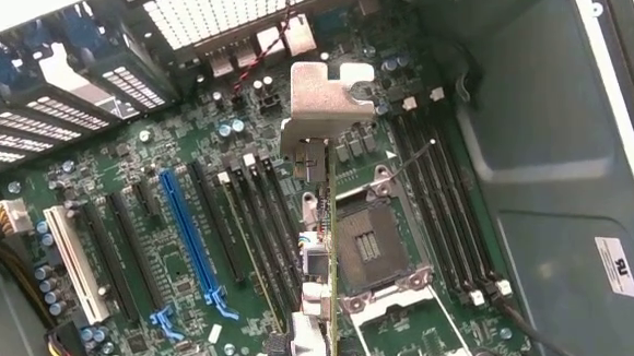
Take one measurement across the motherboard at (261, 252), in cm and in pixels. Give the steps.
Actual size ≈ 31.8 cm
Opposite edges: (58, 319), (475, 182)
Size in the image = √((475 - 58)² + (319 - 182)²) = 439 px
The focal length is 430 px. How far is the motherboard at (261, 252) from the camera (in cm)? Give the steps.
Distance = focal length × actual size / size in the image = 430 × 31.8 / 439 = 31.1 cm
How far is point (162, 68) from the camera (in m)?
0.262
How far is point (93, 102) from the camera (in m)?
0.242
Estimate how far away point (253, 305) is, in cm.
31.1
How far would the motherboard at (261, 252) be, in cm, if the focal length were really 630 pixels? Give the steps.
Distance = focal length × actual size / size in the image = 630 × 31.8 / 439 = 45.6 cm
